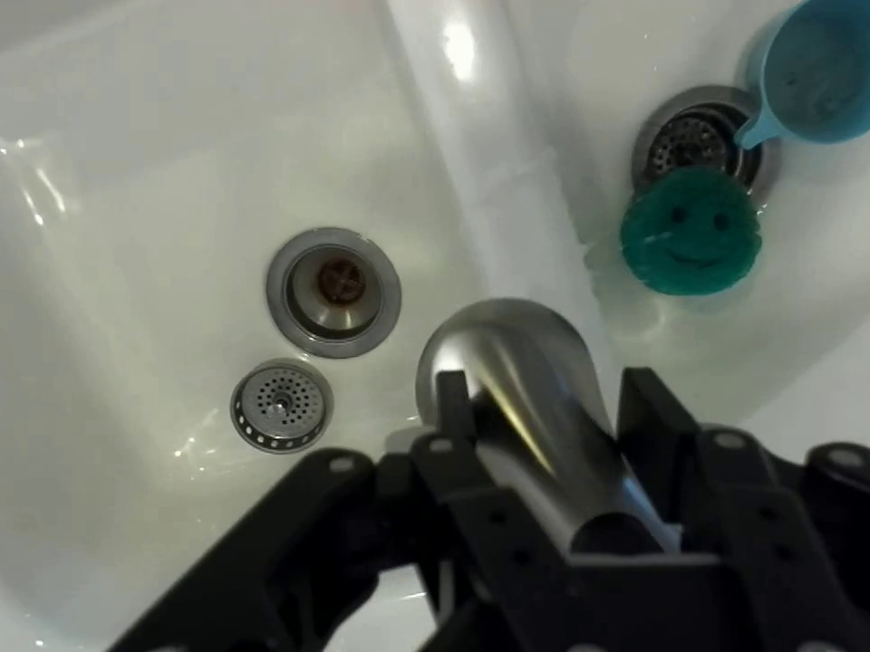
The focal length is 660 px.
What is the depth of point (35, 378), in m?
0.514
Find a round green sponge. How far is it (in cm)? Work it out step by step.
Location: (691, 241)
Endpoints: (628, 265), (751, 204)
Span in pixels = sqrt((751 - 628)**2 + (265 - 204)**2) = 137 px
Real span ~ 9.9 cm
Depth = focal length * real span / span in pixels = 660 * 9.9 / 137 = 47.7 cm
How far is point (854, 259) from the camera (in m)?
0.527
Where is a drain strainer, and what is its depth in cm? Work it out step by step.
Location: (280, 404)
Endpoints: (232, 407), (328, 407)
Span in pixels = 328 - 232 = 96 px
Real span ~ 8.1 cm
Depth = focal length * real span / span in pixels = 660 * 8.1 / 96 = 55.7 cm
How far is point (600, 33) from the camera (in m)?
0.483
